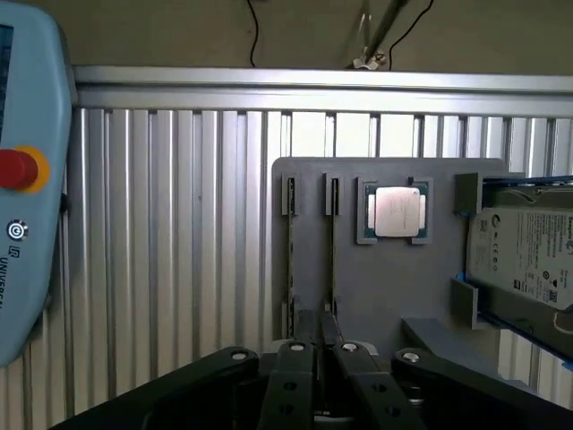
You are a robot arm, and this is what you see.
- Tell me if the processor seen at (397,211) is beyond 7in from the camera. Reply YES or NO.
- YES.
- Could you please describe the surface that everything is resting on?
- A grooved, silver metal table
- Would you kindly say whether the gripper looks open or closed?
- Closed
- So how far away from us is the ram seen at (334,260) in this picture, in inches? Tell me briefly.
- 12.2in, roughly.
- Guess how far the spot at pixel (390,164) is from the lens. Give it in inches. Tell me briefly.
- I'd say 12.2in.
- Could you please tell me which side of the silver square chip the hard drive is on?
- The right side
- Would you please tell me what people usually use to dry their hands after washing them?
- A towel
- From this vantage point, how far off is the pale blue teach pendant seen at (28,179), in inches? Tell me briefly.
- Estimated at 10.5in.
